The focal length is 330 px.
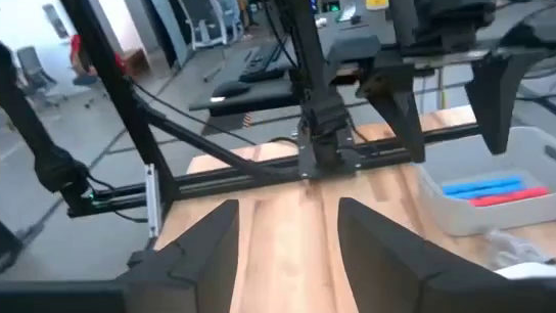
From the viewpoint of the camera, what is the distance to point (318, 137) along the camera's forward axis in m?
0.666

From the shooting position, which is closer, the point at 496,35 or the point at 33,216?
the point at 496,35

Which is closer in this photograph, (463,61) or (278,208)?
(463,61)

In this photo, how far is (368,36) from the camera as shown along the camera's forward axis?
254mm

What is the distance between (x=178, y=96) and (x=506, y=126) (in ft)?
12.964

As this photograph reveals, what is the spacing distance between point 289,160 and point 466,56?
0.509 metres

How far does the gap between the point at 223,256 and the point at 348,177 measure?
0.629 metres

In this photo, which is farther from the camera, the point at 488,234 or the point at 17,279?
the point at 17,279

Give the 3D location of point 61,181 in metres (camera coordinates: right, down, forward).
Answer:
(-0.493, 0.057, 0.722)

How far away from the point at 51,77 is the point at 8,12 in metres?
0.946

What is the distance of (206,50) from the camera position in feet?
16.295

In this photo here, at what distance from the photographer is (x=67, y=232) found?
2187mm

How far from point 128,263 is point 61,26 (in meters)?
5.149

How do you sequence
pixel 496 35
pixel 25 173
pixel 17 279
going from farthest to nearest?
pixel 25 173
pixel 17 279
pixel 496 35

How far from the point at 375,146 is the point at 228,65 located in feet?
2.522

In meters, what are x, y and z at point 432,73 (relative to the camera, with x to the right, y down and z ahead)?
(0.123, -0.066, 0.270)

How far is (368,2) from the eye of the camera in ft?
3.977

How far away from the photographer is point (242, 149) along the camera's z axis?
0.876 metres

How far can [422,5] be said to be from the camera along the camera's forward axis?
24.8cm

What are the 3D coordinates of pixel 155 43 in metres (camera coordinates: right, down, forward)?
(-1.926, -1.777, 5.082)

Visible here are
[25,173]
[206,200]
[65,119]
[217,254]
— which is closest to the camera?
[217,254]

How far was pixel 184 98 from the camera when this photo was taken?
381.3 cm

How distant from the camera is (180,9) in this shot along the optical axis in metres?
4.834
